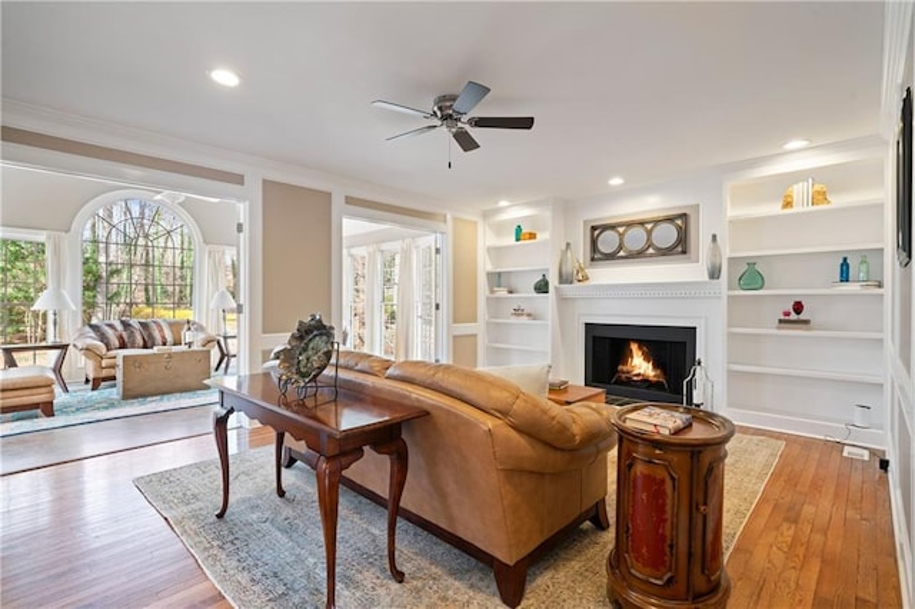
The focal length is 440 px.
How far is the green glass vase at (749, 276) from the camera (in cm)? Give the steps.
Endpoints: (751, 262), (751, 290)
Real span ~ 27.7 cm
Apparent span = 290 - 262 = 28 px
Depth = focal length * real span / apparent span = 440 * 27.7 / 28 = 435.3 cm
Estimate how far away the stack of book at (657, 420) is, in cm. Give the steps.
Endpoints: (626, 413), (689, 426)
Real span ~ 25.3 cm
Apparent span = sqrt((689 - 626)**2 + (426 - 413)**2) = 64 px
Depth = focal length * real span / apparent span = 440 * 25.3 / 64 = 173.9 cm
